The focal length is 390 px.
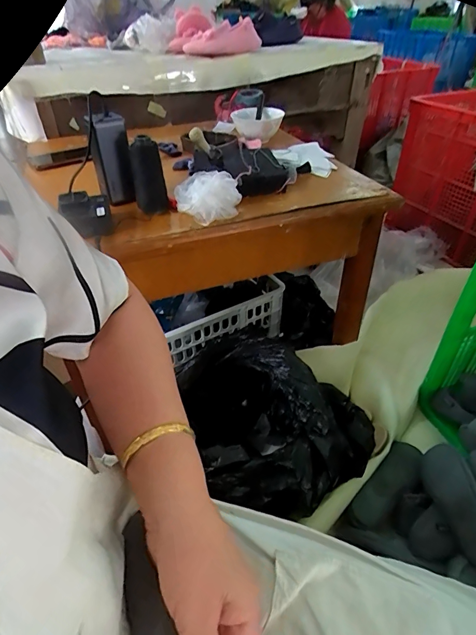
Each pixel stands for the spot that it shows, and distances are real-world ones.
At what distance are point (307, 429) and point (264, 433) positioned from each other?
0.151 metres

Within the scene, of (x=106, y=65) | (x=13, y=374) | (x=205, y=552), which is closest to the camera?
(x=13, y=374)

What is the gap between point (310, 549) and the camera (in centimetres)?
36.1

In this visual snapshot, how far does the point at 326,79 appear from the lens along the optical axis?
4.325ft

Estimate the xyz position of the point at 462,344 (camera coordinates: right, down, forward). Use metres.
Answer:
(0.515, 0.062, 0.892)

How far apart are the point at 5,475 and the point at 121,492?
144mm

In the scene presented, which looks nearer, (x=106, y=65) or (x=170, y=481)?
(x=170, y=481)

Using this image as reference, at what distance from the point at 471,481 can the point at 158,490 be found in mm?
652

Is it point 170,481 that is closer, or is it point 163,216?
point 170,481

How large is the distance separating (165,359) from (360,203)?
448 mm

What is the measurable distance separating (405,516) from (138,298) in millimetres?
678

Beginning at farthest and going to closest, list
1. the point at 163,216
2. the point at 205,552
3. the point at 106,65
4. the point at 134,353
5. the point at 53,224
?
the point at 106,65
the point at 163,216
the point at 134,353
the point at 53,224
the point at 205,552

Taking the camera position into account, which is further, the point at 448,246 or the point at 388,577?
the point at 448,246

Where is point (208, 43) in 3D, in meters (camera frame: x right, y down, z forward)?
(-0.083, -0.762, 1.084)

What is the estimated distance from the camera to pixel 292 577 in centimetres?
33.4

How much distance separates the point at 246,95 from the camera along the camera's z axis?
3.448 ft

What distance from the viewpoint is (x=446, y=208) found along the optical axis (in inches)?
61.67

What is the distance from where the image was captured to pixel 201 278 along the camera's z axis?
624 millimetres

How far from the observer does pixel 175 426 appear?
0.305 metres

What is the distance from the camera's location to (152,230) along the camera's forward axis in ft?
1.874

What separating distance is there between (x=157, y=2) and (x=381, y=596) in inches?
79.56

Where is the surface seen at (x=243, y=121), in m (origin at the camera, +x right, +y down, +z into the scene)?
(0.013, -0.474, 0.939)

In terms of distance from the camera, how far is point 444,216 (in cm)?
160.4
